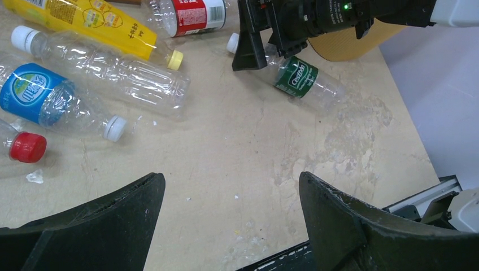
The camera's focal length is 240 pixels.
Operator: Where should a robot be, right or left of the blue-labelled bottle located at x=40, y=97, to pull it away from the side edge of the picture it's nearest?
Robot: right
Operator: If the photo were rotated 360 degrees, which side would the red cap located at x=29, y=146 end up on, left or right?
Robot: left
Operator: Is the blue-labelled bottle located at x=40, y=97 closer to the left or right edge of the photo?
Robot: left
